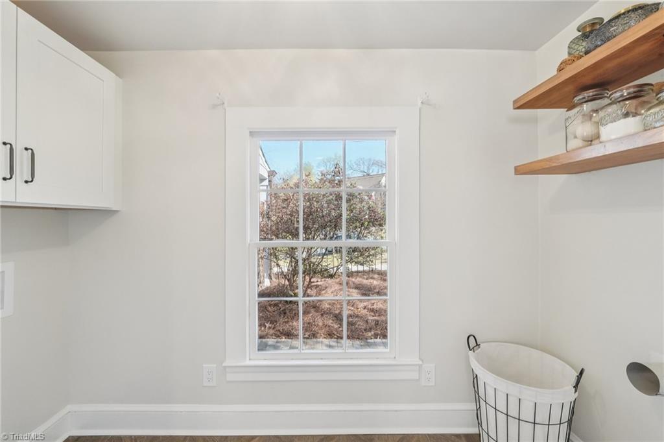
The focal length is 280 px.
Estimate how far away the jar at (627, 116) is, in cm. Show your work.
Edges: (627, 85), (627, 135)
True span ≈ 16.2 cm
Span in the image = 135 - 85 = 50 px
Distance = focal length × true span / span in the image = 280 × 16.2 / 50 = 90.7 cm
